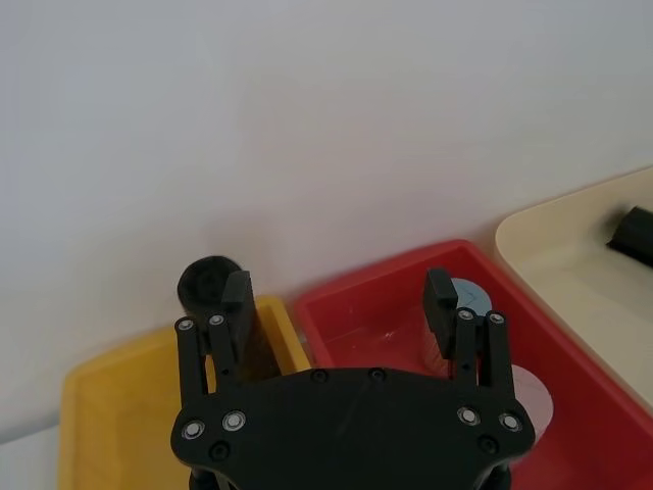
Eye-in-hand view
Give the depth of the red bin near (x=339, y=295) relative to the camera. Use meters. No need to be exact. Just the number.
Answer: 0.36
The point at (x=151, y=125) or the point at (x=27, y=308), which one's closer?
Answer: point at (x=151, y=125)
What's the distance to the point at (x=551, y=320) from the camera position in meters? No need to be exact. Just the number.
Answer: 0.32
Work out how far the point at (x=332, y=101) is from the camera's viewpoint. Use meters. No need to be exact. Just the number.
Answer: 0.26
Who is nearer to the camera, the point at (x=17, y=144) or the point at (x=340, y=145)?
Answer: point at (x=17, y=144)
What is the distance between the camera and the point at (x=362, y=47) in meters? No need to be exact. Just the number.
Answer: 0.25
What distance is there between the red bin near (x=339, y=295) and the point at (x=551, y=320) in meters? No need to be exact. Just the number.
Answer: 0.17
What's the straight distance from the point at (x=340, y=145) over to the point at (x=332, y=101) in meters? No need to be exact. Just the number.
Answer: 0.03
